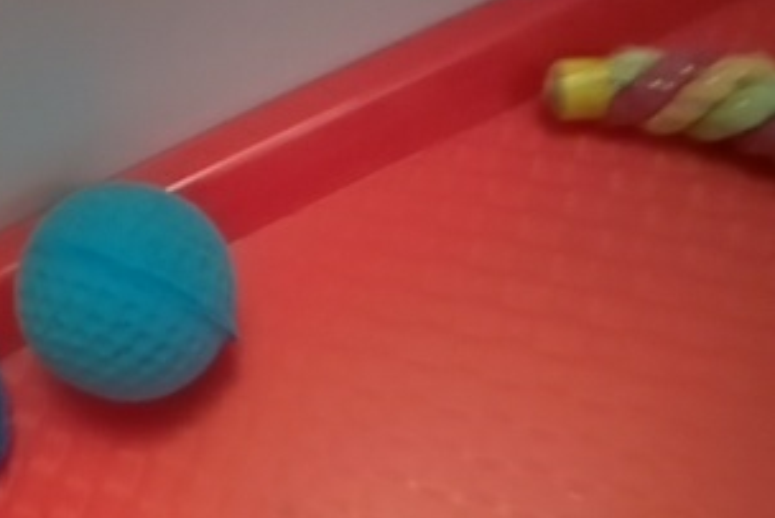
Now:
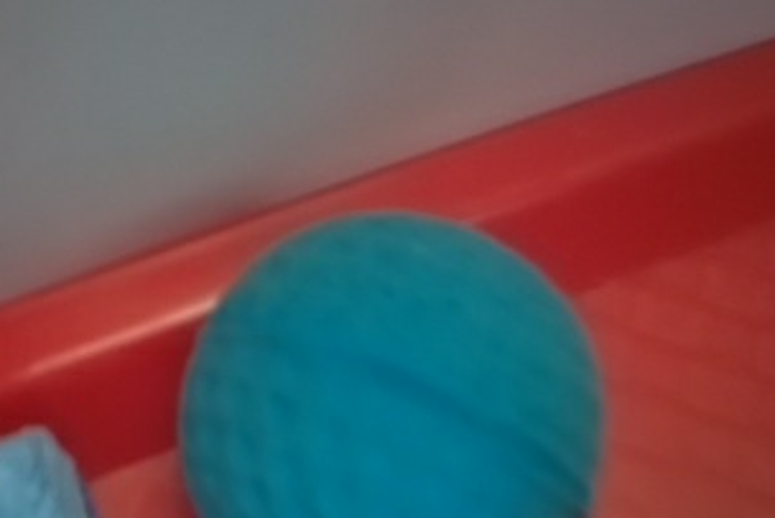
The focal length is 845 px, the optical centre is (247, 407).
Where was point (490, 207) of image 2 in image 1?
[205, 170]
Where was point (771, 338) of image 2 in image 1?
[403, 226]
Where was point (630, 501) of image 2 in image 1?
[306, 331]
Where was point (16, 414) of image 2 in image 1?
out of view
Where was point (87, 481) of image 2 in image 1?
out of view
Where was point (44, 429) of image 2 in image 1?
out of view
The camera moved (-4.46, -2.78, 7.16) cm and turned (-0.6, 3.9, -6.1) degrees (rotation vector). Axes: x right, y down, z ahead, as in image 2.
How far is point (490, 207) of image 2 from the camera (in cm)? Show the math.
Match in image 1: (205, 170)
Lens distortion: small
Corrected for the turn = (205, 170) rotated by (0.6, -3.9, 6.1) degrees = (173, 153)
Shift in x = 173 − 490 = -317 px
Pixels from centre = 173 − 247 = -74 px
Depth = (focal length × move right − pixels from centre × move ahead) / shift = (845 × (-4.46) − (-74) × 7.16) / (-317) = (-3768.7 − (-529.84)) / (-317) = -3238.86 / (-317) = 10.2 cm
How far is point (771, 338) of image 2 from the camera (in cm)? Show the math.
Match in image 1: (403, 226)
Lens distortion: too large to triangulate
Depth by eye ≈ 10.9 cm
